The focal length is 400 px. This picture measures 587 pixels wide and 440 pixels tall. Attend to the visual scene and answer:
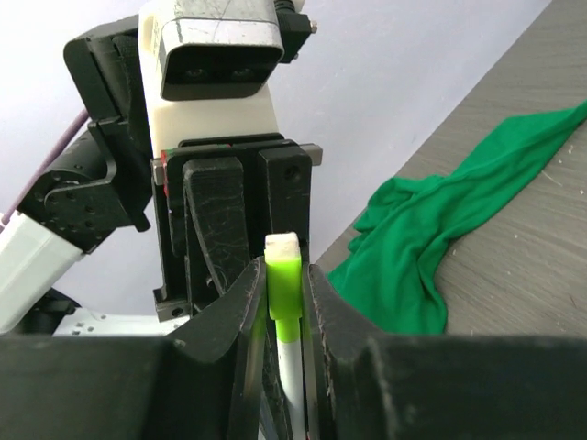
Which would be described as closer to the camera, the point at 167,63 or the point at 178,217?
the point at 167,63

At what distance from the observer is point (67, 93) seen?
537 mm

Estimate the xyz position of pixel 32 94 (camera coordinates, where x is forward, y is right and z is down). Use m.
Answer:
(0.526, -0.350, -0.168)

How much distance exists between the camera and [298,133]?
0.664 metres

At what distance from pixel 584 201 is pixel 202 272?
372mm

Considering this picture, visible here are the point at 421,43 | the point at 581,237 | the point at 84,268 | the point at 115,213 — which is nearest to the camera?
the point at 115,213

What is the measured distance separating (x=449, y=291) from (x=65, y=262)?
1.182 ft

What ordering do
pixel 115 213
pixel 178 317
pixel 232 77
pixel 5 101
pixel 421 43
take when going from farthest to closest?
1. pixel 421 43
2. pixel 5 101
3. pixel 115 213
4. pixel 178 317
5. pixel 232 77

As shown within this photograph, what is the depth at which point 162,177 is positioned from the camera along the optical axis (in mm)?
166

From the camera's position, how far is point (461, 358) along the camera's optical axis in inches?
1.29

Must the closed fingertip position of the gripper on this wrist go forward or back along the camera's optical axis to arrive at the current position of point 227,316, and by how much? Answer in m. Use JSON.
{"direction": "back", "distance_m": 0.058}

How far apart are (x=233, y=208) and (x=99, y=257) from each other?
0.542 meters

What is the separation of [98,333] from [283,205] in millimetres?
264

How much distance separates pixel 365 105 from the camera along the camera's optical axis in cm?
68.8

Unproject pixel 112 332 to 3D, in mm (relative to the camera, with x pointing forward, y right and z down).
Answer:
(362, -167, 104)

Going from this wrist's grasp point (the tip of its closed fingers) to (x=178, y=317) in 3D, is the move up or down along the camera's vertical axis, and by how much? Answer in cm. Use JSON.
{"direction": "down", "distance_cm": 3.0}

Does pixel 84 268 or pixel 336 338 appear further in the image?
pixel 84 268

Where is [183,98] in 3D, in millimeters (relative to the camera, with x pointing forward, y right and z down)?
(166, -46, -51)

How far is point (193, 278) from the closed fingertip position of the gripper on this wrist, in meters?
0.045

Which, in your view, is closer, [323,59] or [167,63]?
[167,63]

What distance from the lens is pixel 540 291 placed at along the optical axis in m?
0.350

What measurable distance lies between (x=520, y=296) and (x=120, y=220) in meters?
0.343

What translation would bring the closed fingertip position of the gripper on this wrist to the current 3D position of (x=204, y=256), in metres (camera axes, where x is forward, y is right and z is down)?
(0.016, -0.033, -0.005)

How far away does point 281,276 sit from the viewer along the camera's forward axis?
136 millimetres

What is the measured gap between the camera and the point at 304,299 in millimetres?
125

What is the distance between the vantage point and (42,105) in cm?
53.3

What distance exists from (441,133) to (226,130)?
19.69 inches
